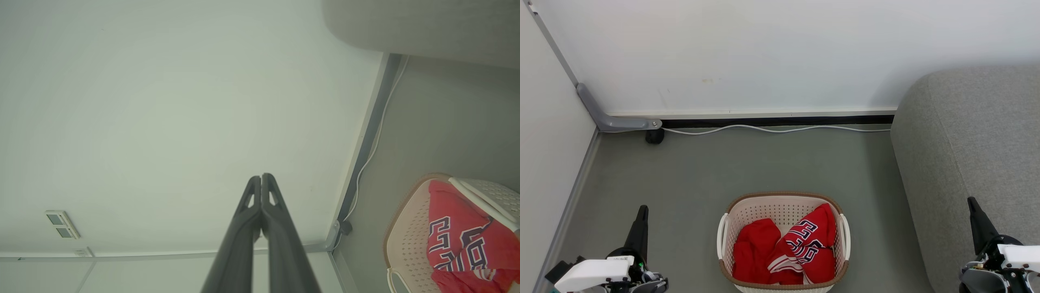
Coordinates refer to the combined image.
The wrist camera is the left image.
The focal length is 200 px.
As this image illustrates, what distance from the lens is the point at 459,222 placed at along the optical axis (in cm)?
33.5

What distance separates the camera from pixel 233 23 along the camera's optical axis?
575 mm

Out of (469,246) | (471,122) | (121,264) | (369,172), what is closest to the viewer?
(469,246)

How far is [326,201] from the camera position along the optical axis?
96.8 centimetres

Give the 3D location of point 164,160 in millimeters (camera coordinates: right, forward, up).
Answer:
(-366, 775, 6)

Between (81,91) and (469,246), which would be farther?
(81,91)

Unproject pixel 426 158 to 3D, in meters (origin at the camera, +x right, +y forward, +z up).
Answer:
(0.480, 0.565, 0.009)

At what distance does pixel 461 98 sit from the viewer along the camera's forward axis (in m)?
0.460

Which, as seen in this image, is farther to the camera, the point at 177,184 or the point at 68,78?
the point at 177,184

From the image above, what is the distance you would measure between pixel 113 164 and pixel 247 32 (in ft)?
2.217

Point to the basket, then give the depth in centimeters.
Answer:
(403, 236), 50.5 centimeters

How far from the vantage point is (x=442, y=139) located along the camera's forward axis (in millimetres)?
512

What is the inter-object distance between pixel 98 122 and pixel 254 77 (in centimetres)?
55.2

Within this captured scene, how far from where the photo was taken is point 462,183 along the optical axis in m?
0.322

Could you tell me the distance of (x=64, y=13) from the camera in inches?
20.36

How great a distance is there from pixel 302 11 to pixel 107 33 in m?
0.560

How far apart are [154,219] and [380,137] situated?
102.9cm

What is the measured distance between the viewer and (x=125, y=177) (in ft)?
2.620
